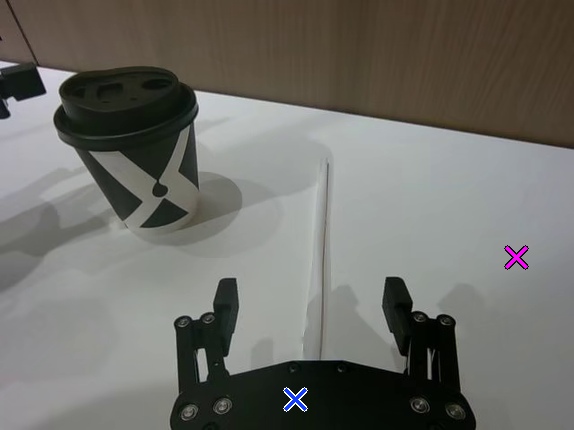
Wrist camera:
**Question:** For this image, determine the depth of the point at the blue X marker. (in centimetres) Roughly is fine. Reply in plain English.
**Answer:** The depth of the point at the blue X marker is 10 cm.

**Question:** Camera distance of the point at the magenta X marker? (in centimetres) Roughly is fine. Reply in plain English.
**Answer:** From the viewpoint of this photo, the point at the magenta X marker is 26 cm away.

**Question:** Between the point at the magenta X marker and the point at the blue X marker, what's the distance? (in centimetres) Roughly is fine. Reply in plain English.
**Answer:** In the real scene, the point at the magenta X marker and the point at the blue X marker are separated by 23 cm, point to point.

